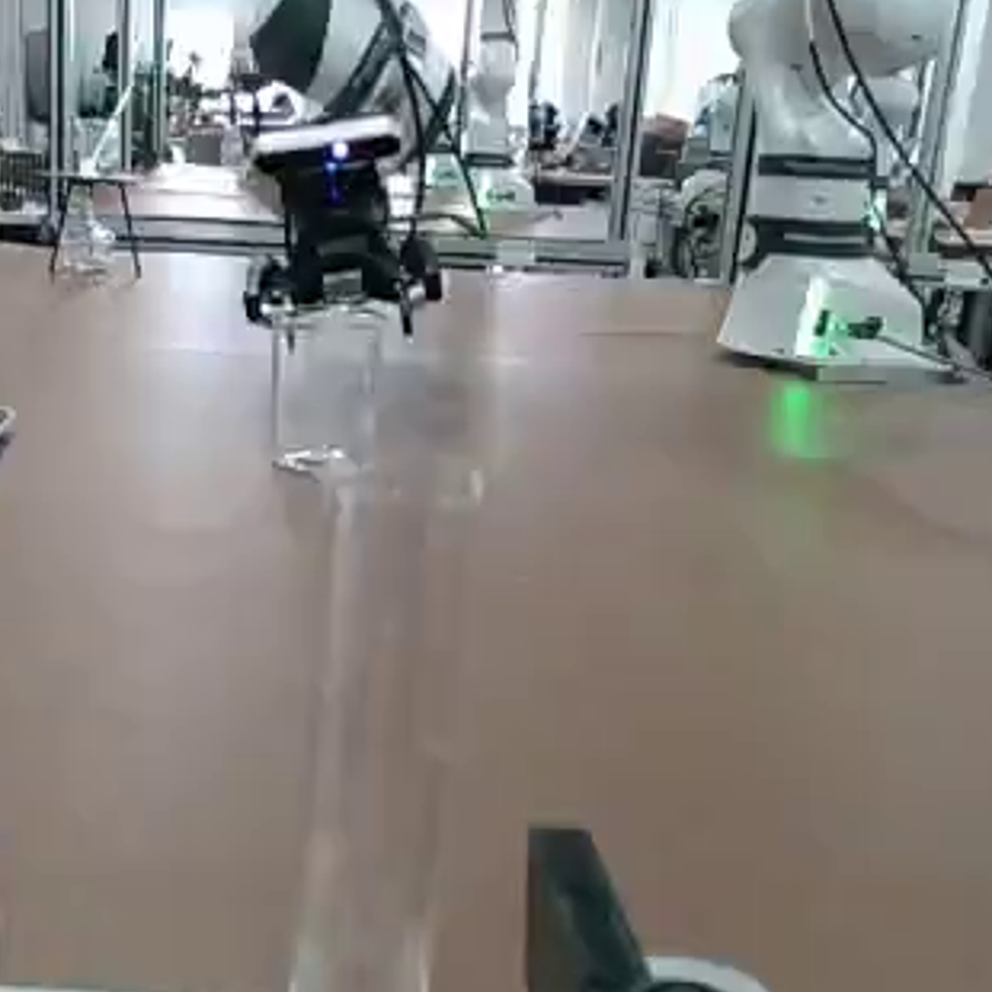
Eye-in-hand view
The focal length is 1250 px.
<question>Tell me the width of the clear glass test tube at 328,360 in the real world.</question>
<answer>The clear glass test tube at 328,360 is roughly 6.8 centimeters across.</answer>
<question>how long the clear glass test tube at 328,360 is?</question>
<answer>Measured along its longest side, the clear glass test tube at 328,360 is about 10.9 centimeters.</answer>
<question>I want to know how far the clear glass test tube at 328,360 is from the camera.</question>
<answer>Seen from the camera, the clear glass test tube at 328,360 lies at a depth of 83.0 centimeters.</answer>
